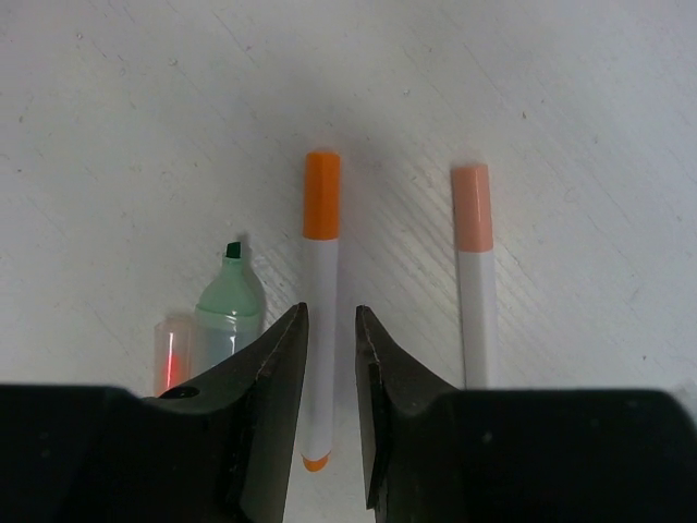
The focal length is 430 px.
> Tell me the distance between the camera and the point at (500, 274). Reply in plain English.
It's roughly 162 millimeters from the lens.
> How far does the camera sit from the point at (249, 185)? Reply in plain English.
Around 157 millimeters.
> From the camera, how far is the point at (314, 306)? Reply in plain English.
Estimated at 164 millimeters.
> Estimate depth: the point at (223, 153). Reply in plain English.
The depth is 155 millimeters.
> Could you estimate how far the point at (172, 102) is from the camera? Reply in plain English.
Looks like 152 millimeters.
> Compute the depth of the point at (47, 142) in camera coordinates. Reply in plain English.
Estimated at 155 millimeters.
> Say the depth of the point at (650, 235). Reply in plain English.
Depth: 159 millimeters.
